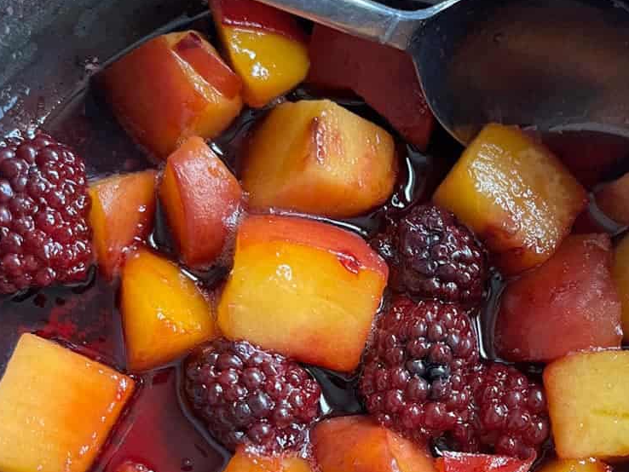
Question: For this image, determine the depth of point (42, 71).
(1) 16.3 cm
(2) 25.8 cm
(3) 40.6 cm
Answer: (2)

Question: At what distance from the camera does the blackberry @ (418, 368) appear?
(1) 11.7 cm
(2) 24.8 cm
(3) 17.0 cm
Answer: (2)

Question: Is distance camera to point (254, 77) smaller than 20 cm?
(1) Yes
(2) No
Answer: (2)

Question: Could you estimate how far point (280, 283) is from the camera?
(1) 13.6 cm
(2) 7.5 cm
(3) 25.0 cm
Answer: (3)

Question: Give the depth of point (129, 371) relative to the camera.
(1) 15.4 cm
(2) 25.5 cm
(3) 9.2 cm
(4) 42.5 cm
Answer: (2)

Question: dist the blackberry @ (418, 368) to point (280, 283)?
(1) 1.2 cm
(2) 2.5 cm
Answer: (2)

